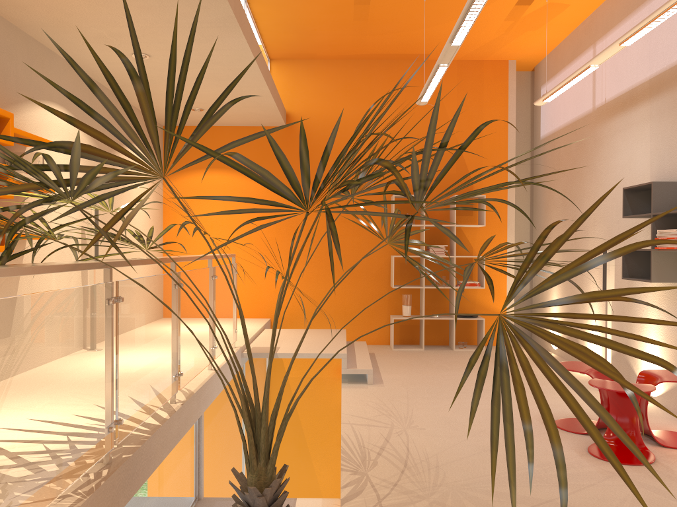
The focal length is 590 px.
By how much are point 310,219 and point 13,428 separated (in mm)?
6234

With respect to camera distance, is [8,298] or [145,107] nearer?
[8,298]

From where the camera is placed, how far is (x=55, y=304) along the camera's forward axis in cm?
205

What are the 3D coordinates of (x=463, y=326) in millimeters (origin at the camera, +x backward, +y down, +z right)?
(-7911, 986, 1682)

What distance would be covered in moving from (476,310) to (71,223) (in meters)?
6.11

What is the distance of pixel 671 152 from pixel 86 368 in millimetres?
4606

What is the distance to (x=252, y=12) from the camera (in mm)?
6313

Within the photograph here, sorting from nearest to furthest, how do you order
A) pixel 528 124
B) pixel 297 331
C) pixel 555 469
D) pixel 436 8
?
1. pixel 555 469
2. pixel 436 8
3. pixel 297 331
4. pixel 528 124

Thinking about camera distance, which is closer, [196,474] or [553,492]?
[553,492]

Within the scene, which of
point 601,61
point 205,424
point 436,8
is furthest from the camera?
point 436,8

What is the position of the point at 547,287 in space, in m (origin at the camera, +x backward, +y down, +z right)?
(-1.81, 0.11, 0.65)

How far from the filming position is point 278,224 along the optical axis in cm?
792

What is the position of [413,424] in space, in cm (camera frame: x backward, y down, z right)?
(-436, 128, 56)

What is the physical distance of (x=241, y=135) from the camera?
7907 millimetres

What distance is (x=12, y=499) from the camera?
179 centimetres

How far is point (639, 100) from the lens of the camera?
17.3 feet

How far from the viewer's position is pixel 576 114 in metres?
6.70

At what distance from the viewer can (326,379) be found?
793 centimetres

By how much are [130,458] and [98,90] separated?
172cm

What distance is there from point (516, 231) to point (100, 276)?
18.2 feet

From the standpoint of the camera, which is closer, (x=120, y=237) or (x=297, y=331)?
(x=120, y=237)

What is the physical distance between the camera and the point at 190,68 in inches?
211

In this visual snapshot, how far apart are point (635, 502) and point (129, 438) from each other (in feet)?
8.58
